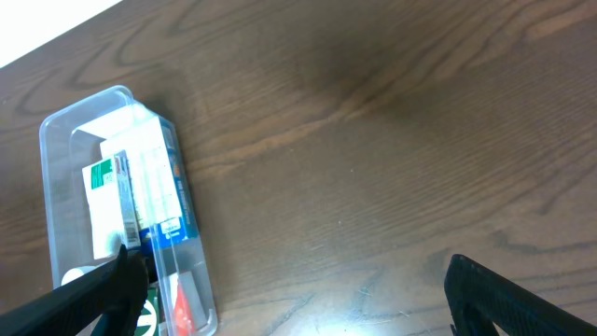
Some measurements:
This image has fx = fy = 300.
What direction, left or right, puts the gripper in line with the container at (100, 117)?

left

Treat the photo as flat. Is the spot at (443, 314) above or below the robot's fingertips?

below

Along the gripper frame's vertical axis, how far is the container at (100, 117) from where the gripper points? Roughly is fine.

down 3 centimeters

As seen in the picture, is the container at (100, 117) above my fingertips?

yes

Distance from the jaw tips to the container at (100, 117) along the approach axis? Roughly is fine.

30 centimeters

